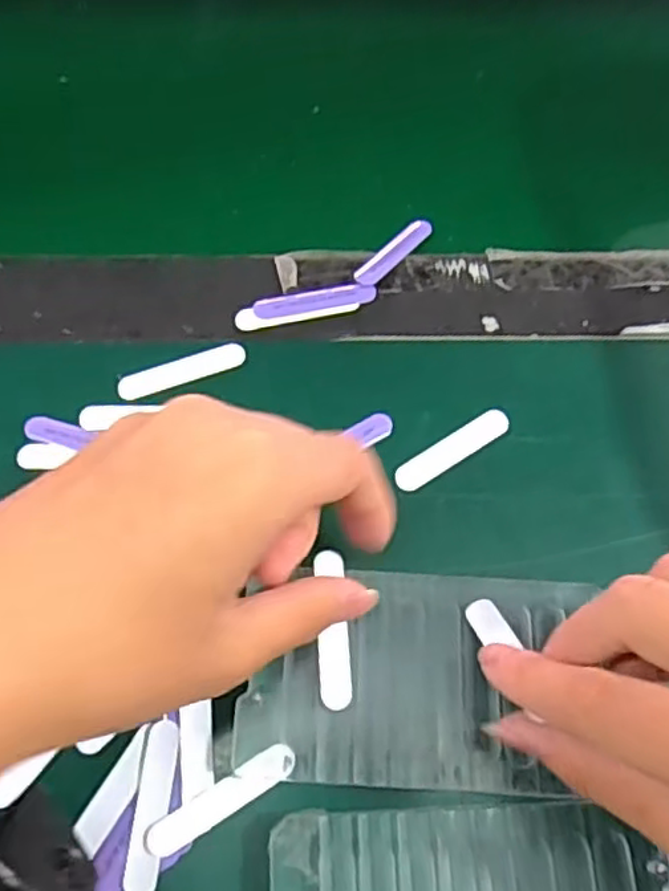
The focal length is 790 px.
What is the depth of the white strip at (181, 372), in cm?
31.3
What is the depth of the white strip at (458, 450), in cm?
30.1
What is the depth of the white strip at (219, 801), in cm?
24.8
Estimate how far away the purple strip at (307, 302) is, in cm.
32.6
